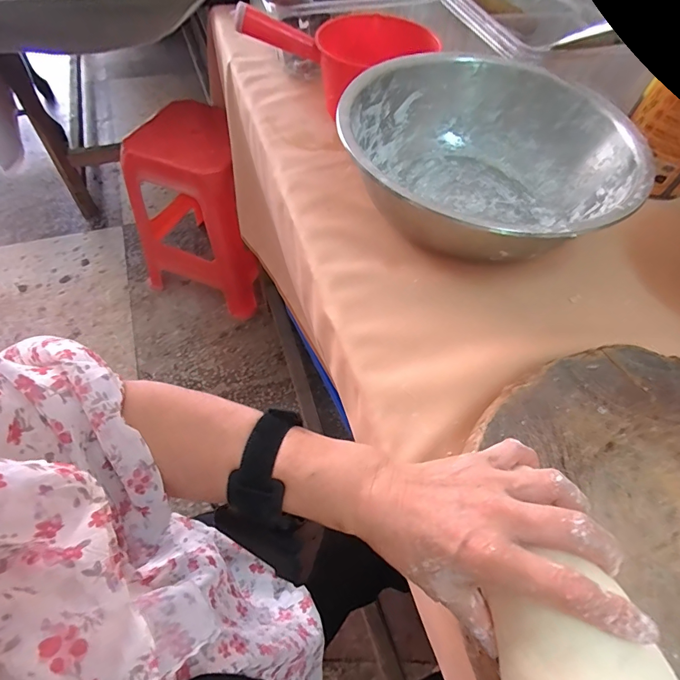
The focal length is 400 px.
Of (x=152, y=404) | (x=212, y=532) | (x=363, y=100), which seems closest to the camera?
(x=152, y=404)

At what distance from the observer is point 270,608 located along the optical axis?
40.0 centimetres

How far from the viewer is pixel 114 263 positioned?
1381mm

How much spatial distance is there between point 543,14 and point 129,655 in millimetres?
1040

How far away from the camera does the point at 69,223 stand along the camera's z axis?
148.0 centimetres

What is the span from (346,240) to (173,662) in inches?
16.39

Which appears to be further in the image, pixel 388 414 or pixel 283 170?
pixel 283 170

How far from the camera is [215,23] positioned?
816mm

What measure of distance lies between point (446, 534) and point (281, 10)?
0.705m

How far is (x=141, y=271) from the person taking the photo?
137.8 cm

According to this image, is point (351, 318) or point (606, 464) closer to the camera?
point (606, 464)

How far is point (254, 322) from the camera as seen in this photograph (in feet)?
4.203

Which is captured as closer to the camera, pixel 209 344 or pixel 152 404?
pixel 152 404

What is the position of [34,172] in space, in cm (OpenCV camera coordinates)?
(-120.5, -66.2, 159.5)

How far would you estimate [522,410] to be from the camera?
335mm

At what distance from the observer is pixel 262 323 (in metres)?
1.279

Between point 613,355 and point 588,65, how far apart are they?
1.693 ft

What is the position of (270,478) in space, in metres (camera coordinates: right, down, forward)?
(-0.042, 0.085, 0.246)

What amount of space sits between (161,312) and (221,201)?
0.456 meters

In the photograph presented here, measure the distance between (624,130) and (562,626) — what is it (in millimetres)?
519

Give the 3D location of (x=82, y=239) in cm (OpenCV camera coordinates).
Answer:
(-90.5, -35.3, 142.1)

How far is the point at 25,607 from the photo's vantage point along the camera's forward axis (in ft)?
0.447

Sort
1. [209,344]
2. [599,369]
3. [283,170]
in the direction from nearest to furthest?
[599,369] → [283,170] → [209,344]
